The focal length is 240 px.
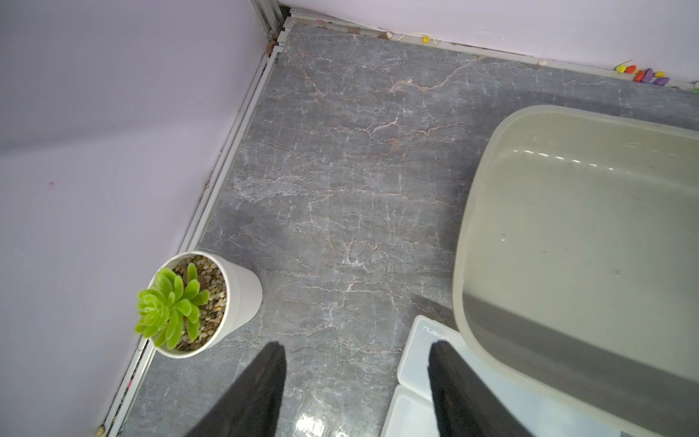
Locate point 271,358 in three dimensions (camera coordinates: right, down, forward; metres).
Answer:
(-0.027, 0.045, 0.083)

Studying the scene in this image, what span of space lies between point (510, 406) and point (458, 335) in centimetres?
7.3

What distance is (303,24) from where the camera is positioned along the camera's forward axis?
0.417 metres

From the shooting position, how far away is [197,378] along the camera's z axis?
0.307 m

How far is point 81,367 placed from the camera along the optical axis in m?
0.298

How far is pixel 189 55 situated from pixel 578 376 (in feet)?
1.894

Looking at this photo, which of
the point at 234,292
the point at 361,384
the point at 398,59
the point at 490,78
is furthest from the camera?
the point at 398,59

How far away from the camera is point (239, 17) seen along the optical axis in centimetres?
38.3

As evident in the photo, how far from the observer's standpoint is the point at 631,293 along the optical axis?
0.262 m

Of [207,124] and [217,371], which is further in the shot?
[207,124]

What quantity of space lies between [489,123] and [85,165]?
1.554 ft

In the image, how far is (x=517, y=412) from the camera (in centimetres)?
23.5

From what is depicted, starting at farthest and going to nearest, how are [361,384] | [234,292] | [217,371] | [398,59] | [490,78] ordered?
[398,59] → [490,78] → [217,371] → [361,384] → [234,292]

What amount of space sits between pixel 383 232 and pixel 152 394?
351mm

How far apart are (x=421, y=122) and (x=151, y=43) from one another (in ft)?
1.120

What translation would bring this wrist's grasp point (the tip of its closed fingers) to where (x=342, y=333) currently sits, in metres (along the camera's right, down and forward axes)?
(-0.011, 0.083, 0.200)

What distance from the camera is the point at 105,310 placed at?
0.307 meters

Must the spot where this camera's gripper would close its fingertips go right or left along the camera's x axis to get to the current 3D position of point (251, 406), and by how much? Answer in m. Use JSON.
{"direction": "left", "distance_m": 0.027}

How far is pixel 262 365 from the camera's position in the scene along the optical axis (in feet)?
0.258

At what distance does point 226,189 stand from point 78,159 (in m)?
0.147

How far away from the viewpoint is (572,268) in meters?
0.274

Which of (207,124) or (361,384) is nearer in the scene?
(361,384)

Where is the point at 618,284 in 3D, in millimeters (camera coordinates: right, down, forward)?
(289, 70, 265)

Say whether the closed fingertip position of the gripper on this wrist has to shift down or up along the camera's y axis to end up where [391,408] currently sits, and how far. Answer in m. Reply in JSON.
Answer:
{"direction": "down", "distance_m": 0.136}

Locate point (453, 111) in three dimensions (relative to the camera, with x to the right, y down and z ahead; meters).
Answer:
(0.140, -0.134, 0.340)

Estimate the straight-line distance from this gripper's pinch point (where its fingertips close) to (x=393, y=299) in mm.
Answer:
212

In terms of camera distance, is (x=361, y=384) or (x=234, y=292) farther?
(x=361, y=384)
